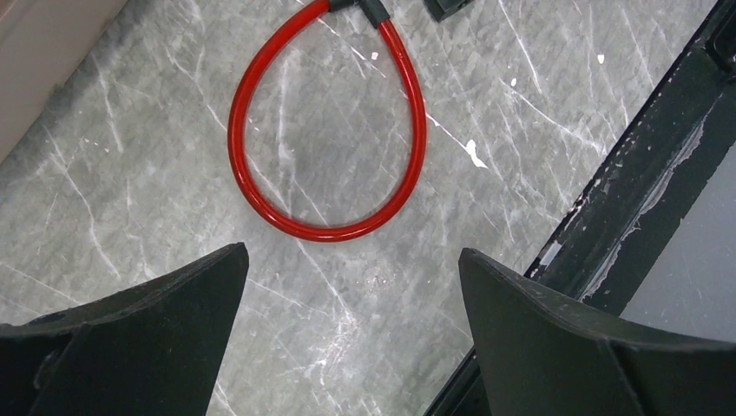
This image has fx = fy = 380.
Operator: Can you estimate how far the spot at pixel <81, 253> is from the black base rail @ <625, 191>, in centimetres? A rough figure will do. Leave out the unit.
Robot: 53
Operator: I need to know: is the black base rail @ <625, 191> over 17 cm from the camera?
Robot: yes
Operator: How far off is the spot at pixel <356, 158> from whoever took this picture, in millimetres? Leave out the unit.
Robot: 343
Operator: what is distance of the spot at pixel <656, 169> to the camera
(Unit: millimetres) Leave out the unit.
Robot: 413
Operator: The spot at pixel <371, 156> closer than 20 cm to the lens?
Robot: no
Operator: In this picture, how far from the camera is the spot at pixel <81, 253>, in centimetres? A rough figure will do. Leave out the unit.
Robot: 30
